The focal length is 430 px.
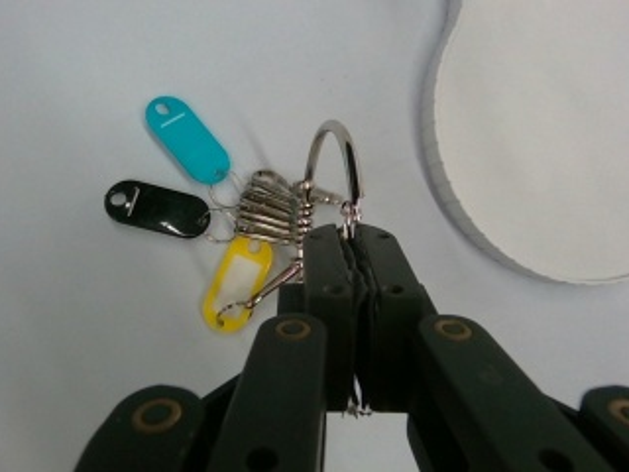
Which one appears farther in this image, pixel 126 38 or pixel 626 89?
pixel 626 89

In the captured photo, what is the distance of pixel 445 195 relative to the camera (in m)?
0.21

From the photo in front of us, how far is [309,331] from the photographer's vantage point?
7.1cm

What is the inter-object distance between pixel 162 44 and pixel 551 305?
0.782ft

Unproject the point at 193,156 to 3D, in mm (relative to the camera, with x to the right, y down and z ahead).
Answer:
(-57, -37, 199)

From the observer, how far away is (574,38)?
220 mm

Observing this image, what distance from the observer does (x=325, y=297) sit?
8.0 cm

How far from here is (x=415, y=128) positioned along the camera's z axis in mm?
219

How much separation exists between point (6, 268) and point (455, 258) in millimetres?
214

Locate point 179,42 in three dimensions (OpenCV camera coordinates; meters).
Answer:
(-0.065, -0.093, 0.203)

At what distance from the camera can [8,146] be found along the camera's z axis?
0.630 ft

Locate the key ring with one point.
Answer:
[333, 164]

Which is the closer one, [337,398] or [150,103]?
[337,398]

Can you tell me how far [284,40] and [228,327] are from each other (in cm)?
14.3

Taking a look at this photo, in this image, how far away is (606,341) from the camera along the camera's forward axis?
23.3cm

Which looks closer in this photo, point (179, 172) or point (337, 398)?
point (337, 398)

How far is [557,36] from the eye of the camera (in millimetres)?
218

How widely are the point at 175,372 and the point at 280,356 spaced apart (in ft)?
0.51
